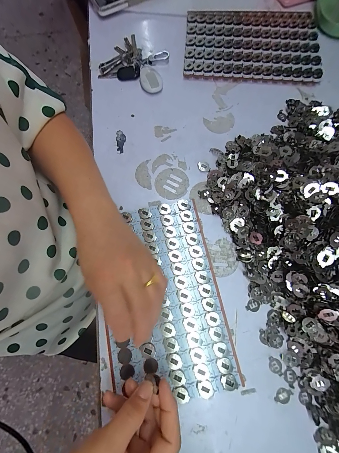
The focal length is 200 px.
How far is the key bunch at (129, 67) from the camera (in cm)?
39.6
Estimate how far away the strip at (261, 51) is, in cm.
39.4
